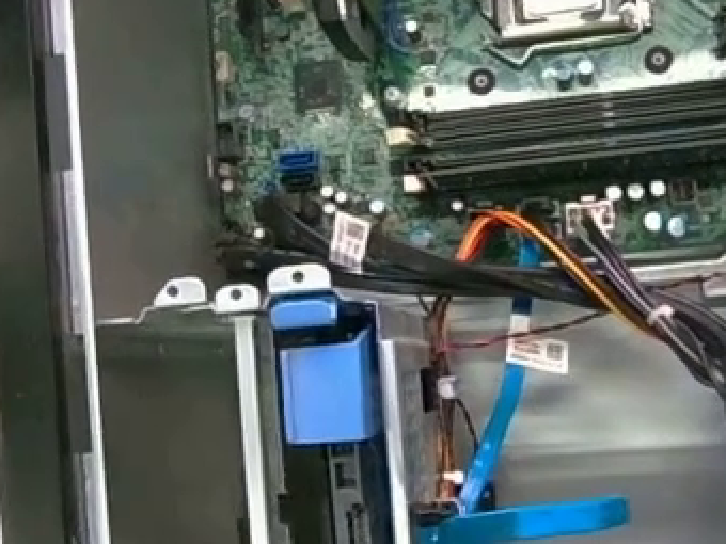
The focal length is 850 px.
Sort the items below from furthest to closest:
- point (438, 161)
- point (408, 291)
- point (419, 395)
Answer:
point (438, 161) > point (408, 291) > point (419, 395)

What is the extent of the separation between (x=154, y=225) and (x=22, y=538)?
5.13 inches

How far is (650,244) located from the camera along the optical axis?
0.347m

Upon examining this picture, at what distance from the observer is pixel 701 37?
350mm

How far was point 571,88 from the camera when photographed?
0.361 m

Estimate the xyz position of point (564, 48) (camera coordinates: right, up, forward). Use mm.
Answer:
(86, 95, 360)

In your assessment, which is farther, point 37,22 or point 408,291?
point 408,291

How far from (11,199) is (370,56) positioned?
0.170 metres

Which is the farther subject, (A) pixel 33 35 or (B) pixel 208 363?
(B) pixel 208 363

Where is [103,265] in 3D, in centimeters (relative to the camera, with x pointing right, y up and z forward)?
(-8.0, 0.1, 27.4)

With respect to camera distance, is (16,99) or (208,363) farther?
(208,363)

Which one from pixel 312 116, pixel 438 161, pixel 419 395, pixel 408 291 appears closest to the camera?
pixel 419 395

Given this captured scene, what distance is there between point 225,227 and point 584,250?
15.8 centimetres

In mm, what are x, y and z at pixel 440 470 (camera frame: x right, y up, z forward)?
(28, -71, 298)

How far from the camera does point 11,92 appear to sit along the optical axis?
23.9cm

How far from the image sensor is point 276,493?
0.236 meters

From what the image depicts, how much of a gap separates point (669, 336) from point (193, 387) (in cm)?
18.7

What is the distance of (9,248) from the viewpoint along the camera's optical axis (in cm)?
23.5

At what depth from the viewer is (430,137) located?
0.365 meters

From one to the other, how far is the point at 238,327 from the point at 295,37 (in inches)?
7.68

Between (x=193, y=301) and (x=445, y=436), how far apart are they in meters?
0.112

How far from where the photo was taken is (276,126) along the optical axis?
390mm

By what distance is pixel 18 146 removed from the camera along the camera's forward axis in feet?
0.778
